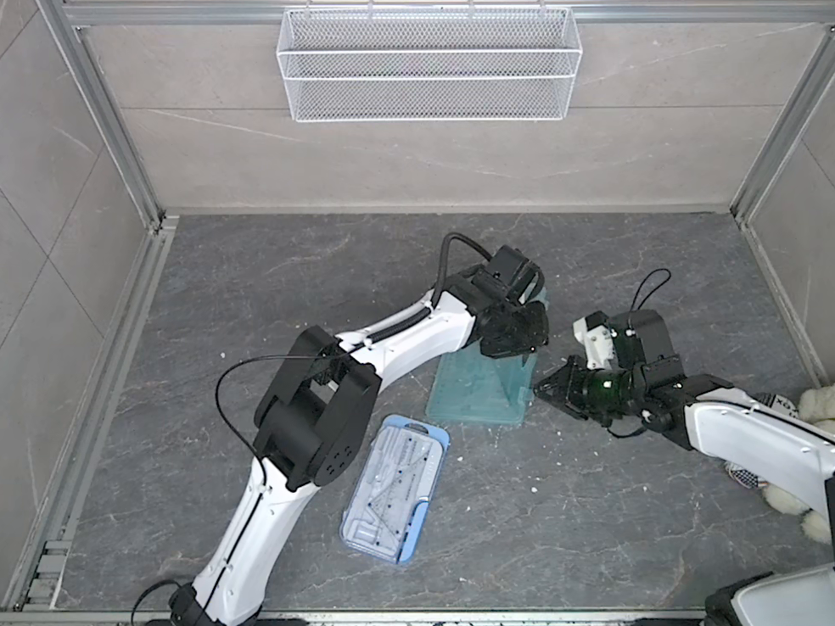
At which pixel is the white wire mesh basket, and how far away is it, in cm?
(473, 73), 90.2 cm
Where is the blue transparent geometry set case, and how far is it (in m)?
(384, 513), 0.843 m
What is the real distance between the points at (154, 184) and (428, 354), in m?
0.81
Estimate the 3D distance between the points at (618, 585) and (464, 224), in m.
0.67
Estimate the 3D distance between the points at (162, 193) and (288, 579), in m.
0.79
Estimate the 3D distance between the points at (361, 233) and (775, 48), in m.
0.77
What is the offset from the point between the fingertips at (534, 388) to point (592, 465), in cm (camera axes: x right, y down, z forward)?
8.8, 11.4, 1.0
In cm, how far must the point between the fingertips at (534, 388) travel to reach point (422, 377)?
19.0
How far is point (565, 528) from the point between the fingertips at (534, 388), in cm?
19.0
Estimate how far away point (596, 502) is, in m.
0.87
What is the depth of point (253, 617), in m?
0.66
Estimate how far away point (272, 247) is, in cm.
117.9
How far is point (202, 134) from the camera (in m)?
1.14
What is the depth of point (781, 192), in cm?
119.4
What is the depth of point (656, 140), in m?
1.15
